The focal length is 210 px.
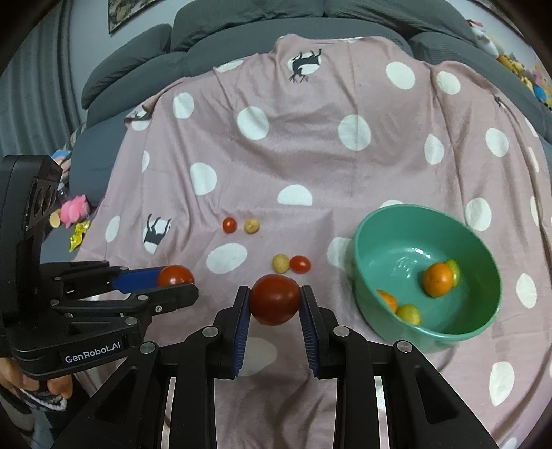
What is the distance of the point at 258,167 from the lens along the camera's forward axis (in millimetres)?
423

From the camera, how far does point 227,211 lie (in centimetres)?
39.9

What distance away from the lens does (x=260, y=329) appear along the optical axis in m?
0.231

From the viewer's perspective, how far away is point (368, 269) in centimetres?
26.6

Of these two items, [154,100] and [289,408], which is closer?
[289,408]

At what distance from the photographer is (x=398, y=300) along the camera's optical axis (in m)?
0.233

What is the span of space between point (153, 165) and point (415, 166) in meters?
0.577

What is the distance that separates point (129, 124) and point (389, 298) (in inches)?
28.55

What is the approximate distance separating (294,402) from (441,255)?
286mm

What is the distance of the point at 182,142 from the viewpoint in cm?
40.9

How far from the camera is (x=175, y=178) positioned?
1.332 ft

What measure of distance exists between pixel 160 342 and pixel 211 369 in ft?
0.597

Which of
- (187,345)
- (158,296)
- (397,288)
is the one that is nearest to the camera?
(187,345)

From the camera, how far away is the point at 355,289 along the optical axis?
23.2 cm

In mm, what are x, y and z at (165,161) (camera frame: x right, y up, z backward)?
(-245, 169, -409)

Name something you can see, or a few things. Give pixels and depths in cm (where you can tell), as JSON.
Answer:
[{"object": "pink cloth", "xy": [311, 166], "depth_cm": 40.0}, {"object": "green bowl", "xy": [483, 256]}]

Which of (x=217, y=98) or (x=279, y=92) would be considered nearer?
(x=279, y=92)

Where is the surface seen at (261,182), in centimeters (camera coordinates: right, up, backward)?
(-2.8, 11.0, -42.5)
